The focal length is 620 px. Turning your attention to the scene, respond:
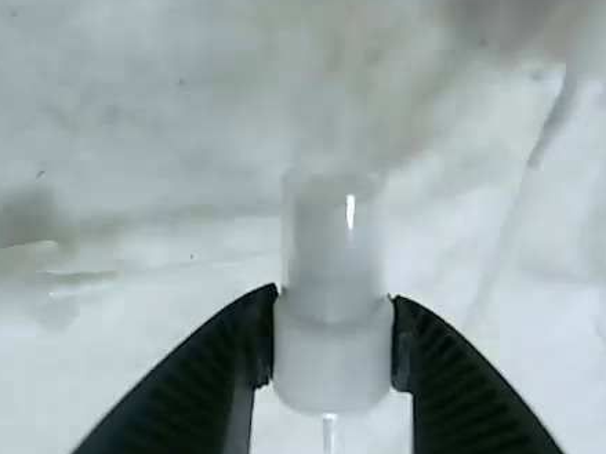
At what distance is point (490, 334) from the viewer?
0.556ft

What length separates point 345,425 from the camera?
7.34 inches

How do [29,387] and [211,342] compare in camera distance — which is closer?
[211,342]

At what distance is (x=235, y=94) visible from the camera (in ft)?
0.494

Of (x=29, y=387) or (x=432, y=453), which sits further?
(x=29, y=387)

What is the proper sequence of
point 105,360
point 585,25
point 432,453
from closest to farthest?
point 432,453
point 585,25
point 105,360

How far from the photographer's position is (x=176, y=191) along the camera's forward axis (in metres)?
0.161

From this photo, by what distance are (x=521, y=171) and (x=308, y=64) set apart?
0.058m

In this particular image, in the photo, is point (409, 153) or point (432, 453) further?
point (409, 153)

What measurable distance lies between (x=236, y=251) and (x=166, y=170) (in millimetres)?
27

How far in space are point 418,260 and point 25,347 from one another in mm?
114

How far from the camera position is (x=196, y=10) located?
0.473 ft

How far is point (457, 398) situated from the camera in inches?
3.98

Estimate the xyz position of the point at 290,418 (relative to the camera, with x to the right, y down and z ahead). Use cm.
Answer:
(-0.4, 5.8, 18.7)

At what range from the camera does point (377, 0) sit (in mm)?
139

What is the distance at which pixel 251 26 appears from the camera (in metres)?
0.144

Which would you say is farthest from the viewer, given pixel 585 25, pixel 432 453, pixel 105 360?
pixel 105 360

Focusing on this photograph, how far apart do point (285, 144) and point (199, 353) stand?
0.061m

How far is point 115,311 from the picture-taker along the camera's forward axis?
176mm

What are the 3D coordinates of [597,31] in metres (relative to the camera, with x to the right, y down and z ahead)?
(0.065, -0.043, 0.134)

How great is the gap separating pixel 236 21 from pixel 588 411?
146 mm

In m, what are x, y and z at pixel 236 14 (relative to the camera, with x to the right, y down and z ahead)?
(-0.015, -0.048, 0.144)

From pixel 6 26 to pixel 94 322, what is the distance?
78 mm
